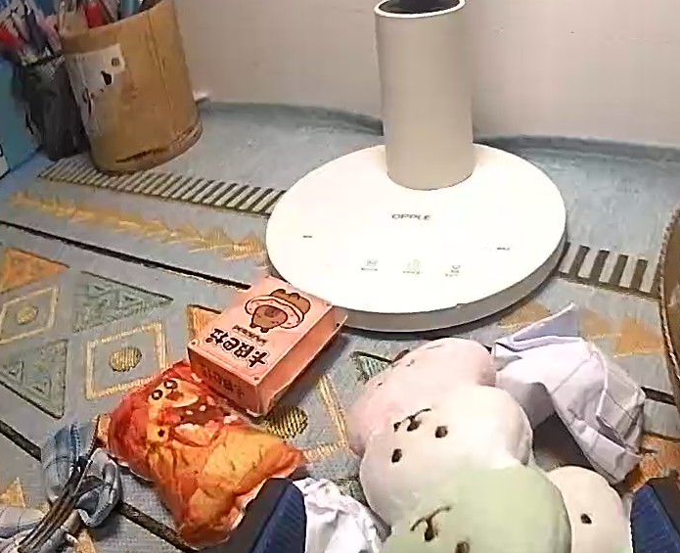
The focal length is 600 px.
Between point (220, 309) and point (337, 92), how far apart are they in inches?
7.88

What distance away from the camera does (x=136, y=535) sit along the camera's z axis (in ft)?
0.704

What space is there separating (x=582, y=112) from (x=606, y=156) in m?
0.032

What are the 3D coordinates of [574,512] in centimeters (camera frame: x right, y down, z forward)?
(6.8, 7.0, 15.8)

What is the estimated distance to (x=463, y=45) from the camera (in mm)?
290

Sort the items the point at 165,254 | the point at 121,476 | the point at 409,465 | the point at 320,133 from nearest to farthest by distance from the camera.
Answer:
the point at 409,465, the point at 121,476, the point at 165,254, the point at 320,133

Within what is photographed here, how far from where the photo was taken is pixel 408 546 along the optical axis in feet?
0.407

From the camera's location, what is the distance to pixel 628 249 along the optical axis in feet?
0.960

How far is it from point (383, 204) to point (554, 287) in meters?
0.104

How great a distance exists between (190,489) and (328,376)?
8.3cm

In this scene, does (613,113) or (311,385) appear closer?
(311,385)

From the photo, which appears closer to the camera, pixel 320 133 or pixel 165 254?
pixel 165 254

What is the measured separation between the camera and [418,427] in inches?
6.20

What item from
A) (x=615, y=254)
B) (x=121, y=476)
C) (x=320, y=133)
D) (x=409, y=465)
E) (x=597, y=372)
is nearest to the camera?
(x=409, y=465)

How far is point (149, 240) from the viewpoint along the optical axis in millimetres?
378

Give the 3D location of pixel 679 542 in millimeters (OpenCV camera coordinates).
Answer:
(56, 45, 83)

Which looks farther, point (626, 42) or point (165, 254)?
point (165, 254)

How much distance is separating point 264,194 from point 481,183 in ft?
0.466

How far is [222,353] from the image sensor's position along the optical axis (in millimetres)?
248

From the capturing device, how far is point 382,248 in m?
0.298

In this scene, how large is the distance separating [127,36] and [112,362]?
0.785 ft

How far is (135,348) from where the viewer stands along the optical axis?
29.9 centimetres

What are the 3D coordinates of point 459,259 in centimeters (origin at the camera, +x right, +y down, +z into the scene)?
(5.6, -0.8, 28.1)
